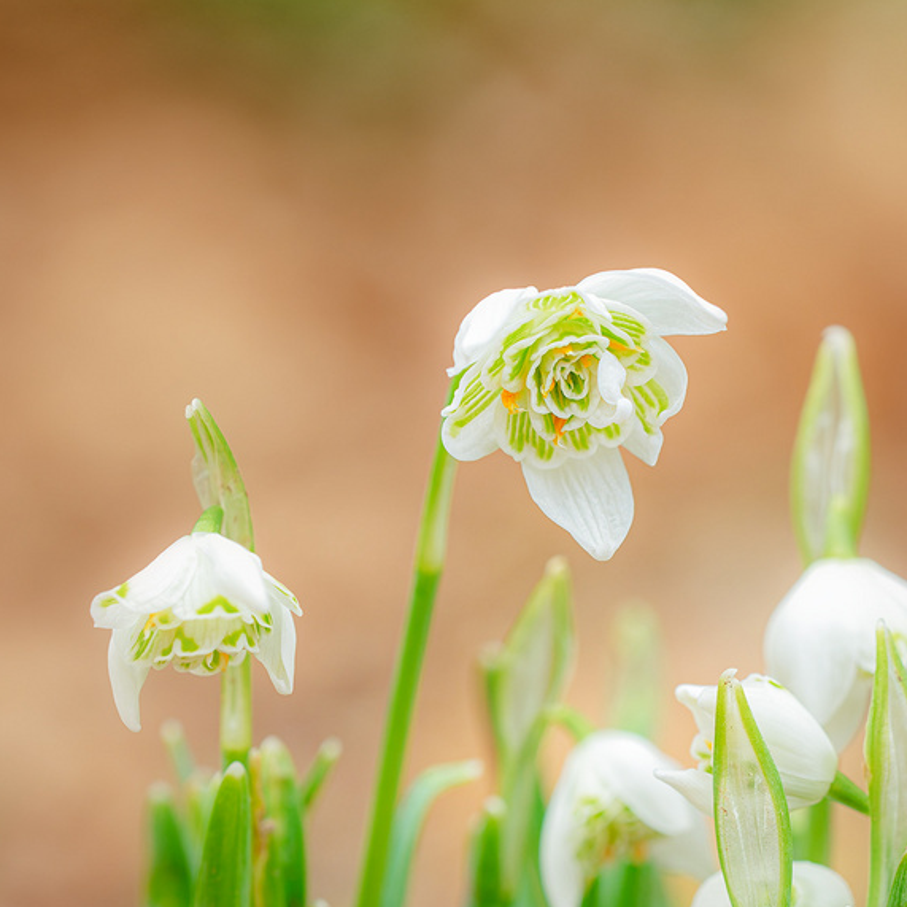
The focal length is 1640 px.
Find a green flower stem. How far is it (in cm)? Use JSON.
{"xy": [404, 696], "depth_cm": 17.4}
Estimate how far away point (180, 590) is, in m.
0.151
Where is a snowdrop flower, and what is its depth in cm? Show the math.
Position in the image: (577, 388)
Opposite edges: (529, 488), (642, 269)
Size in the image = √((642 − 529)² + (488 − 269)²) = 246 px
Actual size ≈ 2.3 cm
Distance from the camera = focal length × actual size ÷ size in the image = 1640 × 2.3 ÷ 246 = 15.3 cm
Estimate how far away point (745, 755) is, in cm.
15.0
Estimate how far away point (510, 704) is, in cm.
20.0
